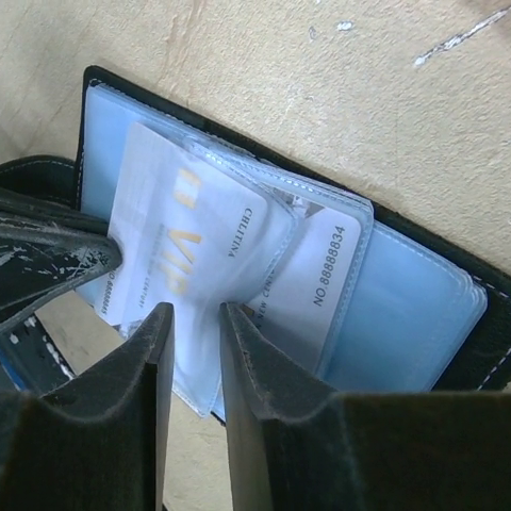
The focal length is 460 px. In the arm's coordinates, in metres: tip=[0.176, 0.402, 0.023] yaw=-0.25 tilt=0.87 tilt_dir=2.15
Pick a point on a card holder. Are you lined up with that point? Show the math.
Card holder: pixel (463, 300)
Going straight down, the gripper lands at: (205, 305)
Offset right in the picture ≈ 0.074 m
Offset up in the picture ≈ 0.023 m
Picture right, in the arm's axes = (cos(yaw), sin(yaw)) = (cos(-0.25), sin(-0.25)) = (0.969, -0.247)
Picture up, in the arm's axes = (-sin(yaw), cos(yaw)) = (0.247, 0.969)
Move = offset right · picture right + offset up · picture up = 0.074 · (0.969, -0.247) + 0.023 · (0.247, 0.969) = (0.077, 0.004) m
Goal = tip + move = (0.176, 0.402) + (0.077, 0.004) = (0.253, 0.406) m
Length of the move = √(0.077² + 0.004²) = 0.077 m
Lined up (within 0.02 m)? 0.077 ≥ 0.02, so no
